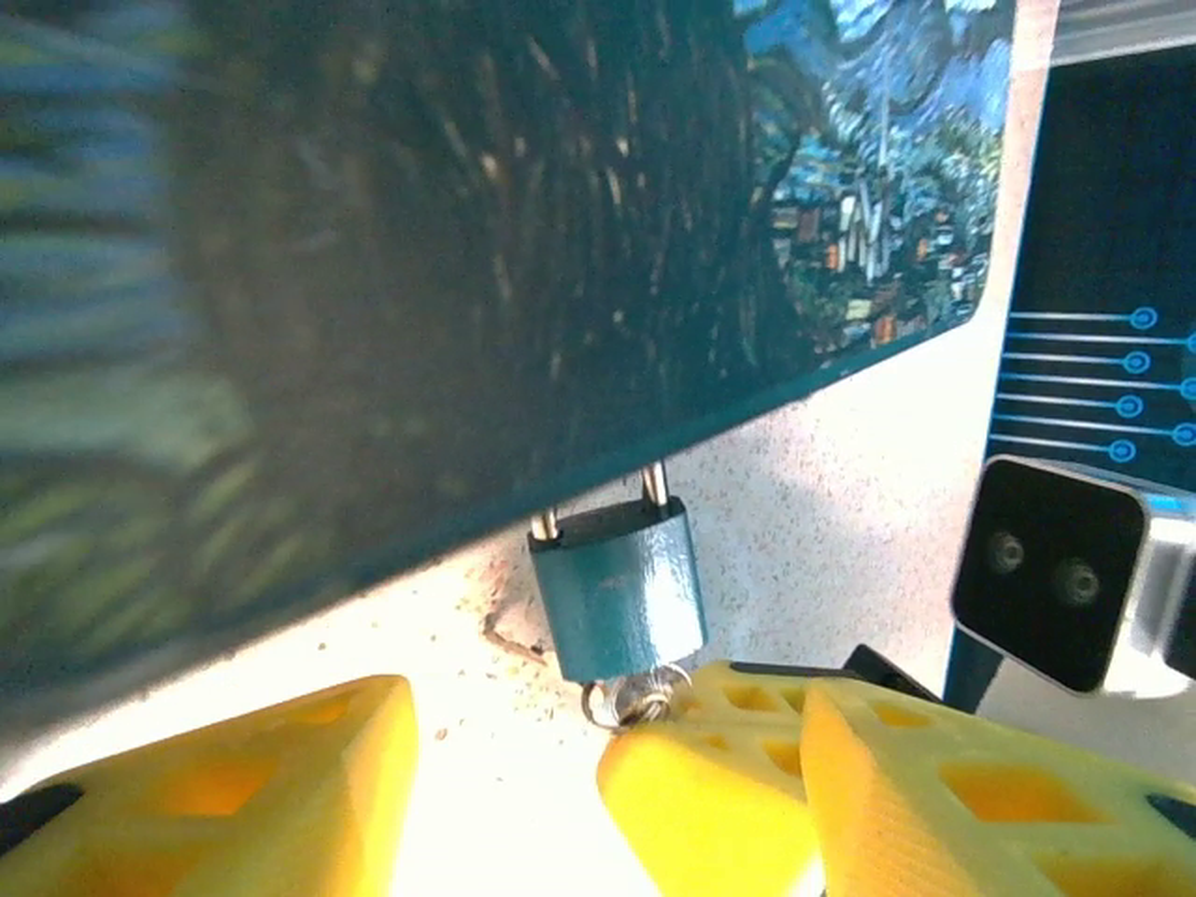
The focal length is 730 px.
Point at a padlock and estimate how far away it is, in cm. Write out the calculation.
Position in the image: (619, 595)
Endpoints: (600, 507), (645, 669)
Size in the image = sqrt((645 - 600)^2 + (669 - 507)^2) = 168 px
Physical size: about 2.6 cm
Depth = focal length * physical size / size in the image = 730 * 2.6 / 168 = 11.3 cm
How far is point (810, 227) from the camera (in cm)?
7.3
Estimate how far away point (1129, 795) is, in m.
0.062
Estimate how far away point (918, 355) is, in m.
0.389
